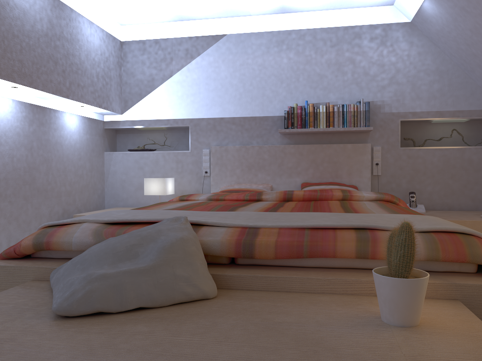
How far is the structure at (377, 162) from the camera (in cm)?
424.0
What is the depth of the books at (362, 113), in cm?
415.8
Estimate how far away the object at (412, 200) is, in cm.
400.3
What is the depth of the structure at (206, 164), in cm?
456.5
